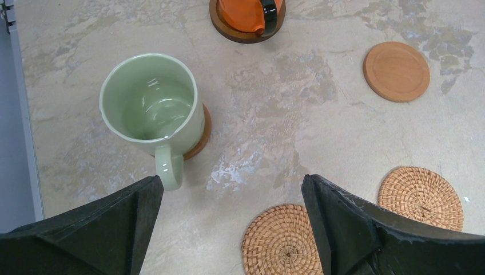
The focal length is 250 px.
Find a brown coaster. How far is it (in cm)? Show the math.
Position in the image: (418, 195)
Edges: (383, 182), (461, 208)
Apparent size = sqrt((461 - 383)^2 + (208 - 182)^2) = 82 px
Real size ≈ 9.6 cm
Depth = focal length * real size / apparent size = 250 * 9.6 / 82 = 29.3 cm
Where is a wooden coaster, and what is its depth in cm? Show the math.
Position in the image: (396, 70)
Edges: (364, 71), (429, 71)
Apparent size = 429 - 364 = 65 px
Real size ≈ 9.2 cm
Depth = focal length * real size / apparent size = 250 * 9.2 / 65 = 35.4 cm
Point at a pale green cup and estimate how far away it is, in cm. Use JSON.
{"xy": [150, 104], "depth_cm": 29.0}
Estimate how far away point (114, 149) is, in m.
0.301
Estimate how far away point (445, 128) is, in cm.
31.9
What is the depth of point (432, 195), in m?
0.291
